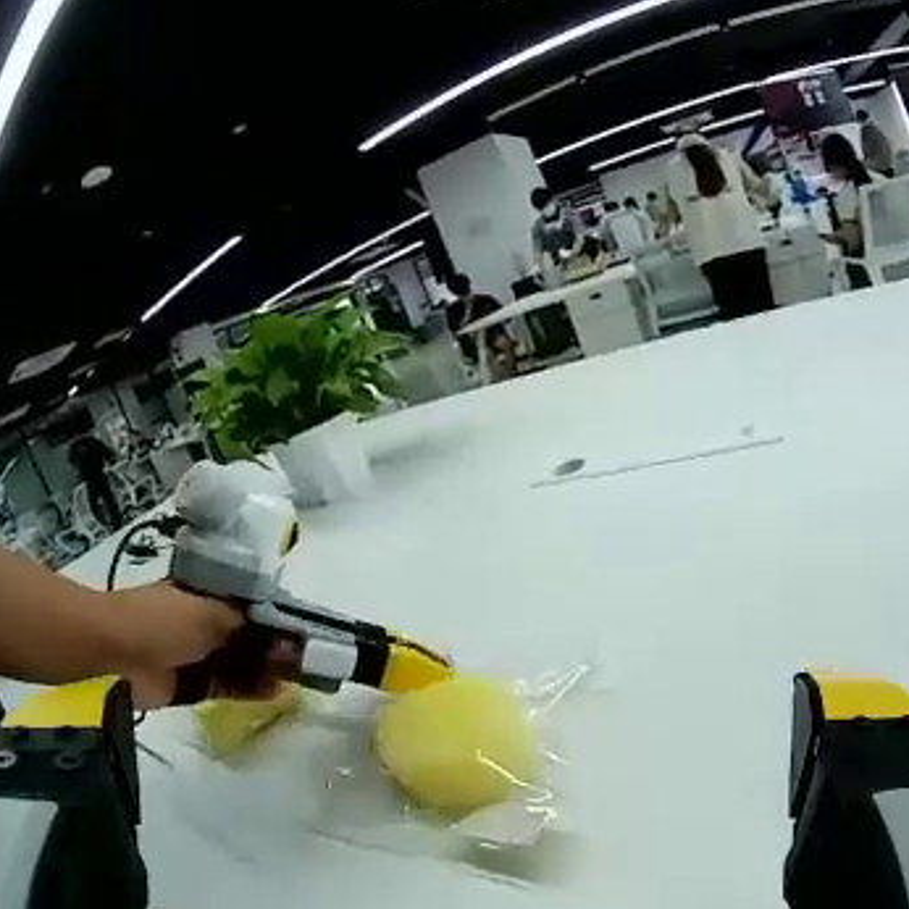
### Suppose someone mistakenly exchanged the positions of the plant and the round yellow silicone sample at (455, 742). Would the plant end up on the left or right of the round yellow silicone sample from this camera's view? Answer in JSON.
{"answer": "right"}

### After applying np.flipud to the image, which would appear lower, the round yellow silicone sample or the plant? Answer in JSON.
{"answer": "the plant"}

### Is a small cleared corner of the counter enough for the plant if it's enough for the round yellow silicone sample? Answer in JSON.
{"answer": "no"}

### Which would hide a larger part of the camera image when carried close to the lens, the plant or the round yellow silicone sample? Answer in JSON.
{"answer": "the plant"}

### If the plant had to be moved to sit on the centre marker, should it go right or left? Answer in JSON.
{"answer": "right"}

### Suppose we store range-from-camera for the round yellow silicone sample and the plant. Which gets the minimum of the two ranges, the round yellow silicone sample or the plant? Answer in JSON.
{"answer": "the round yellow silicone sample"}

